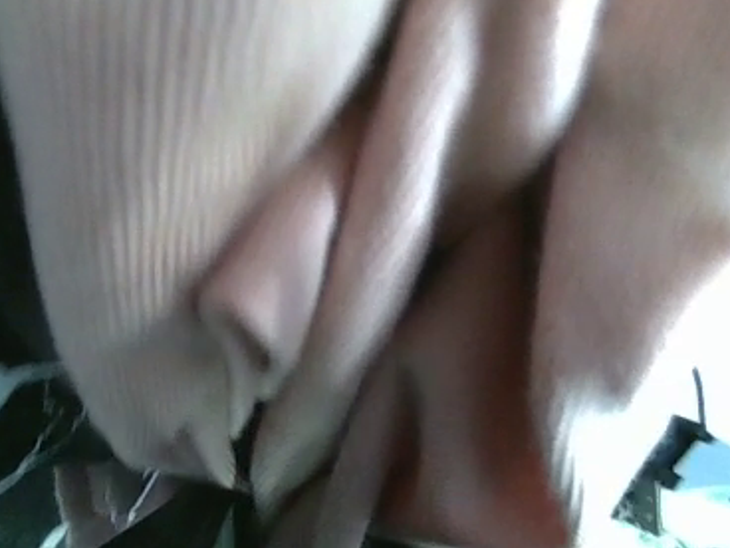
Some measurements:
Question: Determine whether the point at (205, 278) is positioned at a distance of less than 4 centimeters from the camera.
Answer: no

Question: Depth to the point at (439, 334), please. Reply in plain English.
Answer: About 7 centimeters.

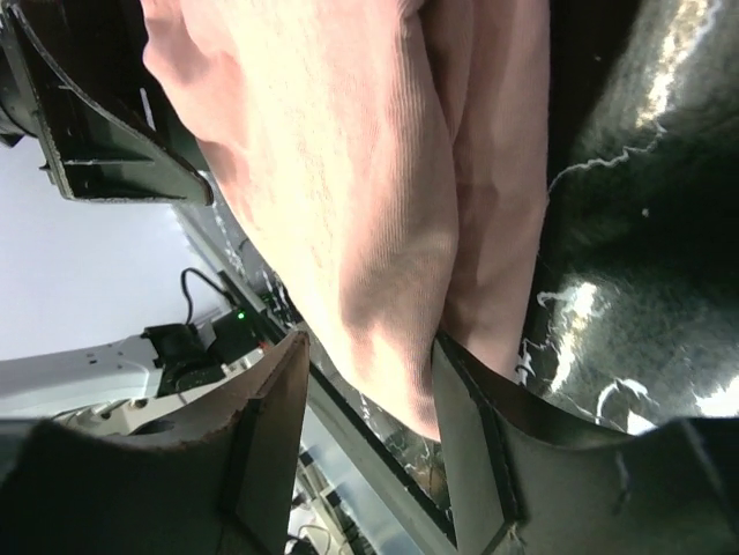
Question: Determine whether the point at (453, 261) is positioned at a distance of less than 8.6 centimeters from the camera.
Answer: no

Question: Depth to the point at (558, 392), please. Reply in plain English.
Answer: About 16 centimeters.

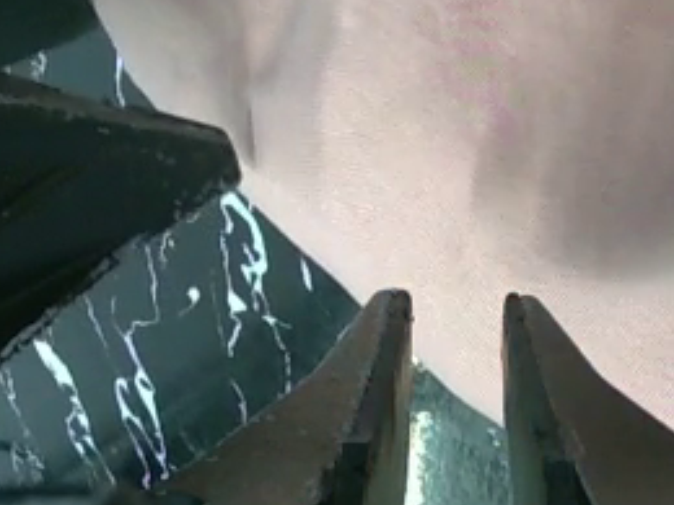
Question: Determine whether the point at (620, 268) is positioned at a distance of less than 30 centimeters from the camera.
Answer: yes

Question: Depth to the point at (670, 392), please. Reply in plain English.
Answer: About 18 centimeters.

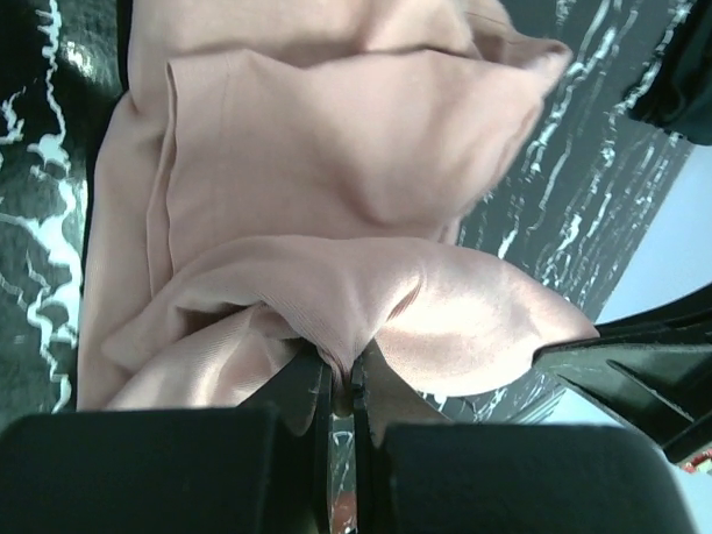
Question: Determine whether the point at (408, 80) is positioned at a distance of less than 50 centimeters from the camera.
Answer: yes

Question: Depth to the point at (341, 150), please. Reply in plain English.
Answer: About 21 centimeters.

